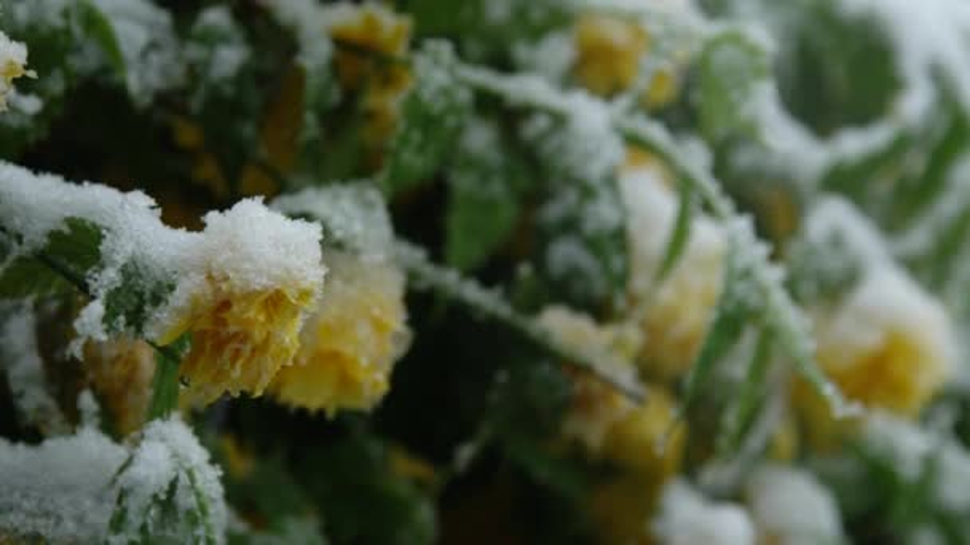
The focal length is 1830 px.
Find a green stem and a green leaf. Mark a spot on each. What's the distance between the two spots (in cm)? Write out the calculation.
Green stem: at (516, 321), depth ~ 46.7 cm
Green leaf: at (720, 329), depth ~ 43.5 cm
Difference across the image ~ 4.8 cm
Depth difference = 46.7 - 43.5 = 3.2 cm
Total distance = sqrt(difference across the image**2 + depth difference**2) = sqrt(4.8**2 + 3.2**2) = 5.8 cm
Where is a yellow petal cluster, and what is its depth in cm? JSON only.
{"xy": [683, 284], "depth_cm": 51.6}
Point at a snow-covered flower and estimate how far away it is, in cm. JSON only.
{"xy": [875, 330], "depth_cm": 55.0}
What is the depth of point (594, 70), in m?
0.51
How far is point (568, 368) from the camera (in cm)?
48.3
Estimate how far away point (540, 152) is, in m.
0.48
